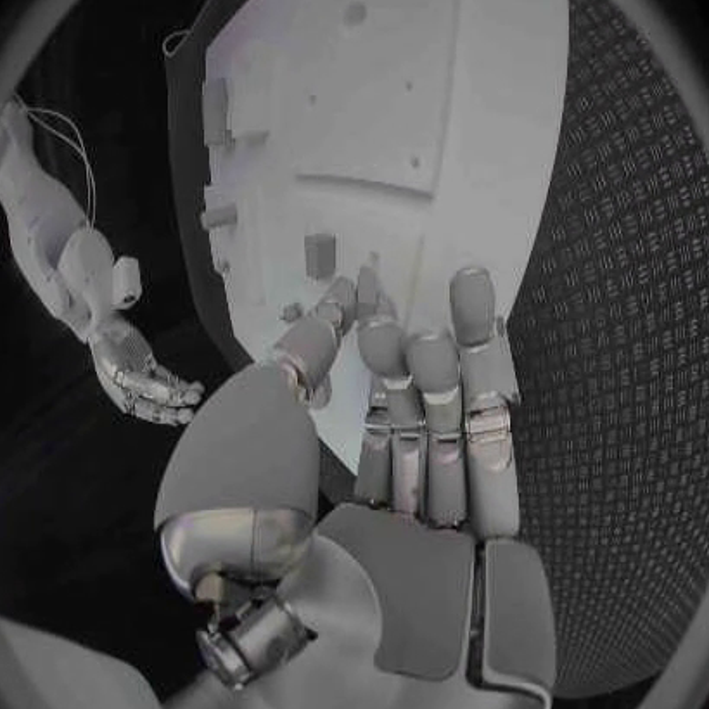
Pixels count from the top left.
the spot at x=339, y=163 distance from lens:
0.127 meters
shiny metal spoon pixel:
no shiny metal spoon in this image
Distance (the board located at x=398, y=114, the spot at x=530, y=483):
0.191 meters
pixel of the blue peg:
blue peg not found
